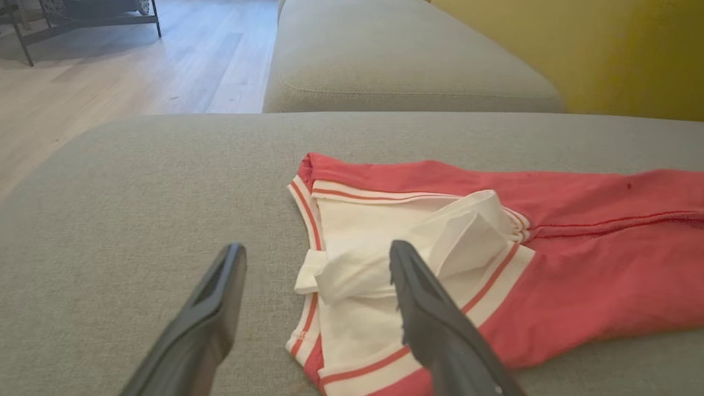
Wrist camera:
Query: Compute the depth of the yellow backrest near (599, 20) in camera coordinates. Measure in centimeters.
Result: Somewhere near 69.8 centimeters.
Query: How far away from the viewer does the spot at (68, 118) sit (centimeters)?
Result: The depth is 118.9 centimeters.
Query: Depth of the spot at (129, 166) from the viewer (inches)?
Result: Roughly 13.0 inches from the viewpoint.
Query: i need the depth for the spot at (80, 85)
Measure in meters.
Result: 1.414 meters, roughly.
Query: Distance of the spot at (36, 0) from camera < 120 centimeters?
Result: no
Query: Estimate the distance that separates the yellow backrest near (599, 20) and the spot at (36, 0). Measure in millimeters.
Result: Roughly 3001 millimeters.
